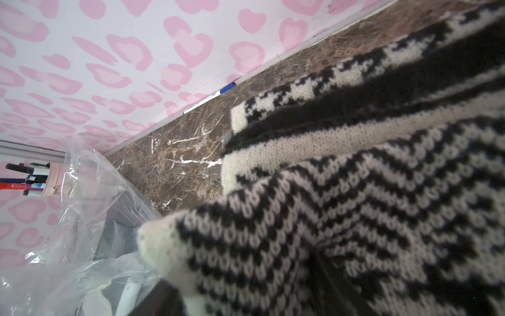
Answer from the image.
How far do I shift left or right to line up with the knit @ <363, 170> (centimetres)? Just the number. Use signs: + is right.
+5.1
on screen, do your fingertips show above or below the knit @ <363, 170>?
below
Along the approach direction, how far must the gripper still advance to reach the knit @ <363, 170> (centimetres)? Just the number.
0.7
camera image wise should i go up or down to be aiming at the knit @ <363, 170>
up
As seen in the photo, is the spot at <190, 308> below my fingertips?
yes
